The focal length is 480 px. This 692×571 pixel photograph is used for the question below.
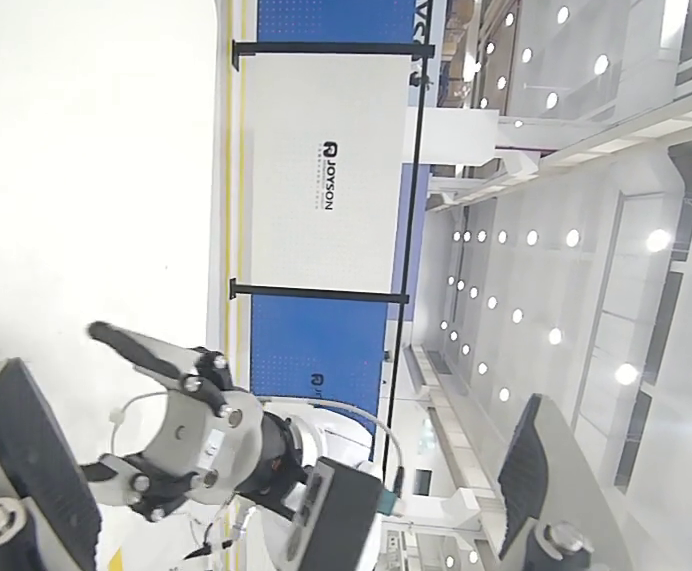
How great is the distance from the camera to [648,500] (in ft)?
18.228

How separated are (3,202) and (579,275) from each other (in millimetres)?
7813

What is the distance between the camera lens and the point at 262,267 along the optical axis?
3.263 metres

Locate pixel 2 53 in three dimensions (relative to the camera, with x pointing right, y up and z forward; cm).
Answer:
(-19.0, 13.0, 26.8)

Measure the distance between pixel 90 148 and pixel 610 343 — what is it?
7.329 m

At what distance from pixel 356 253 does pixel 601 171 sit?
18.251 feet

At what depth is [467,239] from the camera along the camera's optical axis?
8.453 metres

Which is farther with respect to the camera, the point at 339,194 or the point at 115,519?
the point at 339,194

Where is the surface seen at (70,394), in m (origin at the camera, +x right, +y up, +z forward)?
(-0.214, -0.081, 0.345)

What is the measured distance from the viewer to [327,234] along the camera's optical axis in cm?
317.0

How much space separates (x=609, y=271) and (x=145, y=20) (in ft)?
24.380

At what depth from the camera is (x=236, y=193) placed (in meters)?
3.191

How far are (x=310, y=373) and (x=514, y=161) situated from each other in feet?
18.358

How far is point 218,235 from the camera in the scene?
3101mm

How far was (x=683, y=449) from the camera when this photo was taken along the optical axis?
5372 millimetres

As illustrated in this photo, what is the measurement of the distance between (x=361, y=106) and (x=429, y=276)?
5.666m

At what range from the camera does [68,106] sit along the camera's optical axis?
336mm

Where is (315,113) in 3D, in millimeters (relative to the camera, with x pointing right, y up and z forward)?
(-188, 1009, 3067)

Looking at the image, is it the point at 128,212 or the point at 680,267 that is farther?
the point at 680,267

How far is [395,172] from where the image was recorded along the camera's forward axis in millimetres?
3080

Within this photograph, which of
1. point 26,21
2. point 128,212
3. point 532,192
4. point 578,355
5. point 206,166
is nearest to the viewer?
point 26,21

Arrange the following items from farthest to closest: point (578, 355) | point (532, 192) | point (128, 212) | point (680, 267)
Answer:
point (532, 192) → point (578, 355) → point (680, 267) → point (128, 212)

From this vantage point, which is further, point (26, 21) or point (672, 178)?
point (672, 178)
